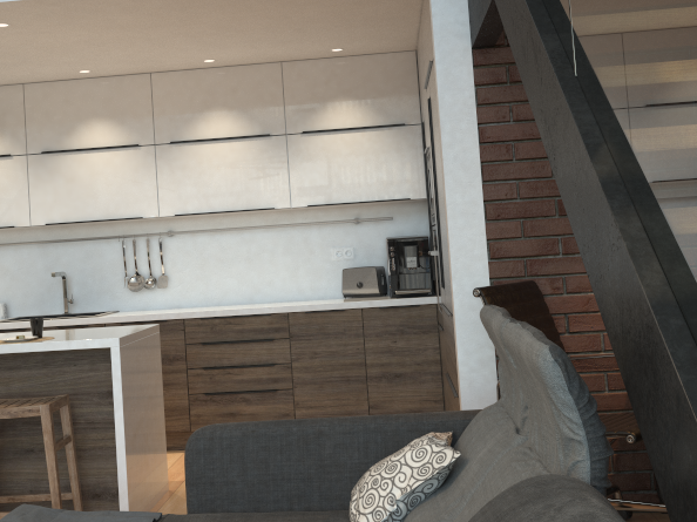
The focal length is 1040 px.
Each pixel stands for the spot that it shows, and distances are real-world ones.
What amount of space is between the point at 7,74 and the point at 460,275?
341 cm

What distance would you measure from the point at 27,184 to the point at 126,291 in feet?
3.20

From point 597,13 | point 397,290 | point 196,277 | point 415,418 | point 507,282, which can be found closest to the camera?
point 597,13

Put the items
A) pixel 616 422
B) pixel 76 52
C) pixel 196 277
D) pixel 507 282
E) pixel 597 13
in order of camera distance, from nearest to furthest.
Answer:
pixel 597 13 → pixel 616 422 → pixel 507 282 → pixel 76 52 → pixel 196 277

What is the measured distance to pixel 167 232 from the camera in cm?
693

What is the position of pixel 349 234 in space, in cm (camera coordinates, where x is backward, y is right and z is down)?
(-693, 0, -18)

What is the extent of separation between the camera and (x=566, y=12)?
245 cm

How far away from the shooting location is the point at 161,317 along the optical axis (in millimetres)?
6387

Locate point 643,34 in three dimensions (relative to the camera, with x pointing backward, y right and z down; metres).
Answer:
(-1.77, 0.50, -0.38)

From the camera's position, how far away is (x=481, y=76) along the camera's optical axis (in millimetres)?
4496

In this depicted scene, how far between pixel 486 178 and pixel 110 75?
3149mm

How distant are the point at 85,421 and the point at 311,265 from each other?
2445 millimetres

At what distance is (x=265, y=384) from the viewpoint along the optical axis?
6.38 meters

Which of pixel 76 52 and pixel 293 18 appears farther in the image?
pixel 76 52

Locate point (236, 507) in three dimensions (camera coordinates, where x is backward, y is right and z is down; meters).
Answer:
(-3.25, -0.35, 0.76)

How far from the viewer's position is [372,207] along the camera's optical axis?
6923 millimetres

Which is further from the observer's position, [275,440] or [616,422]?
[616,422]

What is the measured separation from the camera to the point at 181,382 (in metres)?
6.40

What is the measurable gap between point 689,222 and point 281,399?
4.95 meters

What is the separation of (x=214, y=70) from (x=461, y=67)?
256 centimetres

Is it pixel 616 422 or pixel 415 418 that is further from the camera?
pixel 616 422

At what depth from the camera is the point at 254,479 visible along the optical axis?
3249mm

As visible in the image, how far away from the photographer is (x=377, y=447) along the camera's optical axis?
10.6ft
